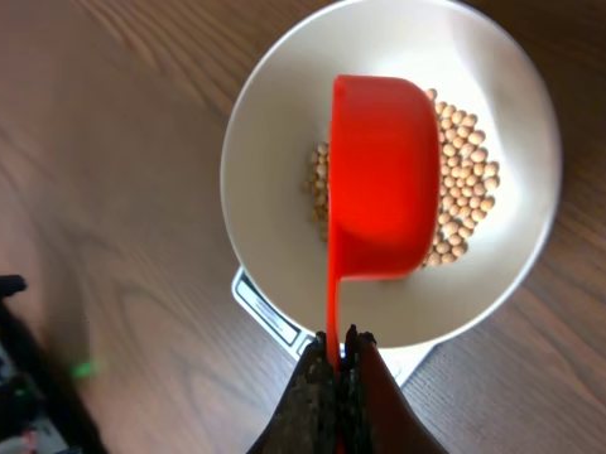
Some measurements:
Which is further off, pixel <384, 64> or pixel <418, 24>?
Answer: Pixel <384, 64>
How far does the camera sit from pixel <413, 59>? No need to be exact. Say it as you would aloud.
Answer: Twenty-two centimetres
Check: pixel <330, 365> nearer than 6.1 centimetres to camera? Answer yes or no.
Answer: No
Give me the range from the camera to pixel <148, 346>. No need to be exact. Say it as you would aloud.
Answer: Forty-two centimetres
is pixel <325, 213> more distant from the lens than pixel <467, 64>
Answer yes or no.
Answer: Yes
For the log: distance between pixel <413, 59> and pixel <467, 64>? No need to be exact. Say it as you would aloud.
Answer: Three centimetres
